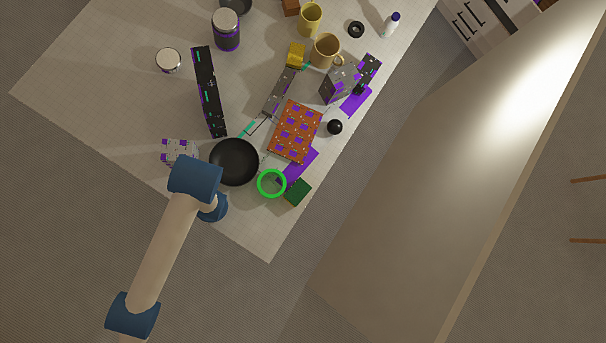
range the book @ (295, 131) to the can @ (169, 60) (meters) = 0.49
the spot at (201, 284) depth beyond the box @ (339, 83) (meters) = 0.83
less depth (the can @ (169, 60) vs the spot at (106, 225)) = can @ (169, 60)
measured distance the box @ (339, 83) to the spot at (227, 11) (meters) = 0.43
